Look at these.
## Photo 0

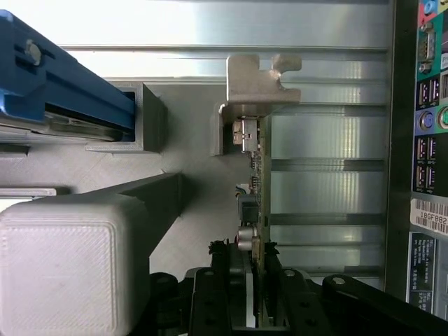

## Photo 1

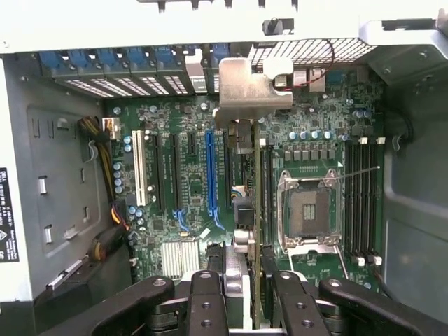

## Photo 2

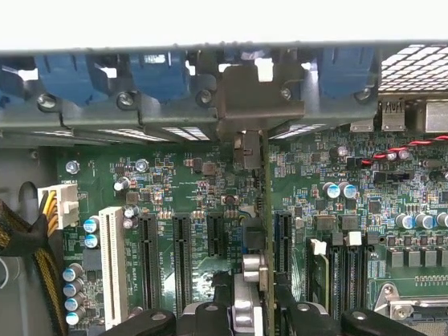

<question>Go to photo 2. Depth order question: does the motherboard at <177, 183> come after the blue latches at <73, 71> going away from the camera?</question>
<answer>Yes</answer>
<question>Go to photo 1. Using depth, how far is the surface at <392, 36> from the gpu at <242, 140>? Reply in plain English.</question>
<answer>My estimate is 5.8 inches.</answer>
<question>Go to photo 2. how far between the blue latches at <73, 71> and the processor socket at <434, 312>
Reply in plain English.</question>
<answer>They're about 9.2 inches apart.</answer>
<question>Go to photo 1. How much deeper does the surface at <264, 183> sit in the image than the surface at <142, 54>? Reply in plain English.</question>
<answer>It's 5.1 inches farther away.</answer>
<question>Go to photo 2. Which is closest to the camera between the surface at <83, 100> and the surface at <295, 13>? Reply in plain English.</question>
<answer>The surface at <295, 13>.</answer>
